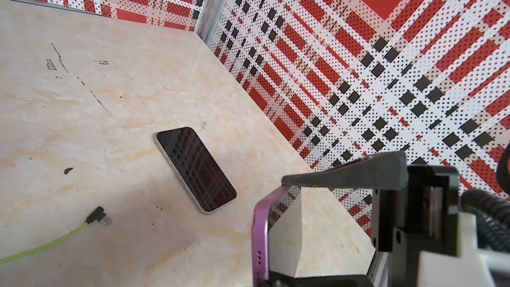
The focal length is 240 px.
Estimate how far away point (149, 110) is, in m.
0.405
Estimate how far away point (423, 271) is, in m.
0.085
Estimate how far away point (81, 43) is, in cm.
41.2
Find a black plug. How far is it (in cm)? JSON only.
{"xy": [99, 216], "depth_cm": 26.5}
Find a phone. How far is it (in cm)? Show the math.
Location: (211, 191)
Edges: (171, 130), (221, 206)
Size in pixels = sqrt((221 - 171)**2 + (206 - 130)**2) = 91 px
Physical size ~ 14.9 cm
Depth = focal length * physical size / size in pixels = 240 * 14.9 / 91 = 39.3 cm
